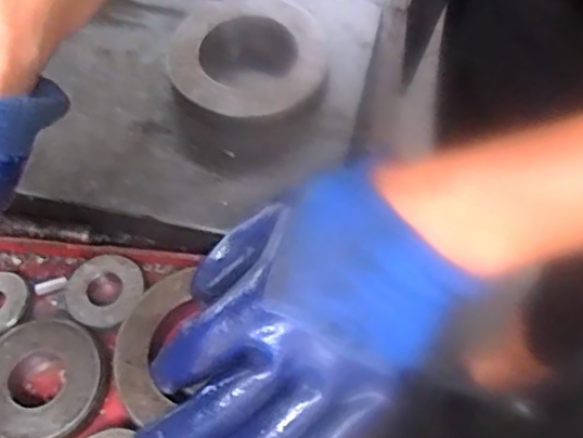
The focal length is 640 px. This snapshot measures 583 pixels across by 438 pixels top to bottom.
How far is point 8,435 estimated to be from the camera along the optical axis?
323 mm

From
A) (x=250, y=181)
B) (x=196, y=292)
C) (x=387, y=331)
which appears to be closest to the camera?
(x=387, y=331)

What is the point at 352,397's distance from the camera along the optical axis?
0.285 meters

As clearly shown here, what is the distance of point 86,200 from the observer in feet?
1.209

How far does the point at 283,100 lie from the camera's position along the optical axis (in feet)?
1.246

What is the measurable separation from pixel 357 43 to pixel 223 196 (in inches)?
5.58

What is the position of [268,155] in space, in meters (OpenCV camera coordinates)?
(-0.014, -0.038, 0.383)

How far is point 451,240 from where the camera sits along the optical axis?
0.270m

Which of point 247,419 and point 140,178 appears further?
point 140,178

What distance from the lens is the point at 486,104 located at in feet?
1.574

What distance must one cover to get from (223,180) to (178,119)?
0.053 metres

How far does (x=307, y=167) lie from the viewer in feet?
1.224

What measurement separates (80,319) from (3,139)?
14.8 centimetres

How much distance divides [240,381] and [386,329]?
6.7 centimetres

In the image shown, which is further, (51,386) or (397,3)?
(397,3)

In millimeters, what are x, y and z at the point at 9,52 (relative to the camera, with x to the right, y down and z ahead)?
(-101, -60, 236)

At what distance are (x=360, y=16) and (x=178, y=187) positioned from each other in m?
0.174

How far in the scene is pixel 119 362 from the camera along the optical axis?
13.05 inches

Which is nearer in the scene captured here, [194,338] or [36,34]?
[36,34]

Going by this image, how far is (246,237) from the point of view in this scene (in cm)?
32.6

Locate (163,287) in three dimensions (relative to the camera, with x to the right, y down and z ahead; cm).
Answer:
(-6.8, 3.6, 35.0)

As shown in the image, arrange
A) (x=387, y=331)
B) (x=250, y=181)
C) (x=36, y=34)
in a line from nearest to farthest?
(x=36, y=34)
(x=387, y=331)
(x=250, y=181)

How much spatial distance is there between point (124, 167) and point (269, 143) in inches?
3.35
